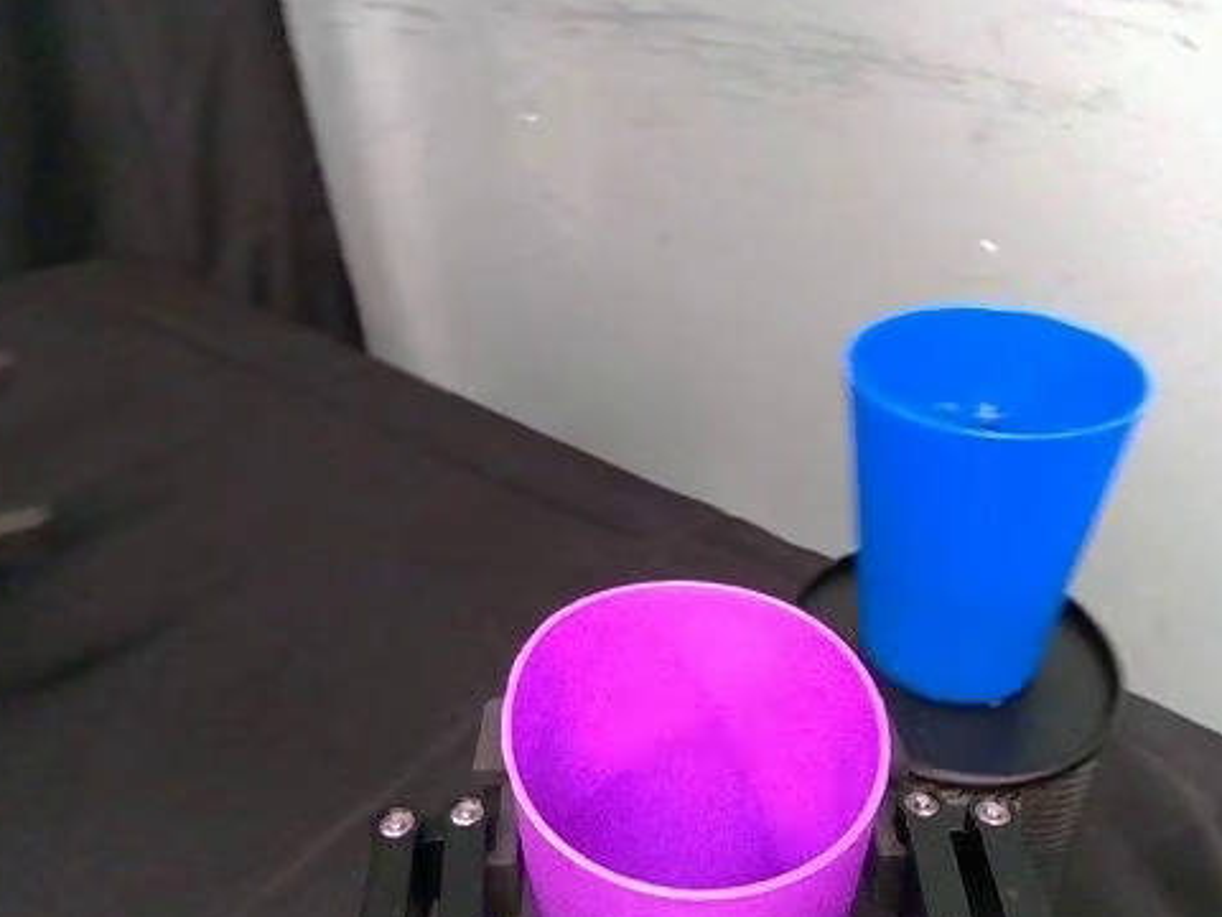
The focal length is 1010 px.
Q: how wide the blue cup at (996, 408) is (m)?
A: ~0.050 m
